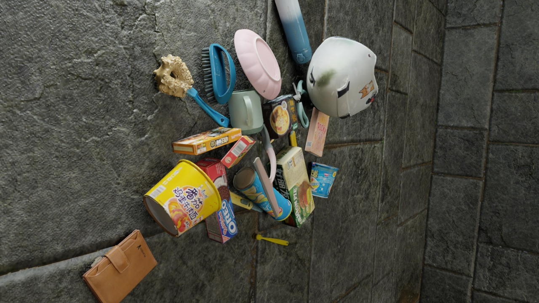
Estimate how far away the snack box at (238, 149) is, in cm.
93.0
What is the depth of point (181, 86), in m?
0.849
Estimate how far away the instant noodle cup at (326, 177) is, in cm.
133.8
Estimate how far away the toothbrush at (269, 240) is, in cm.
118.8
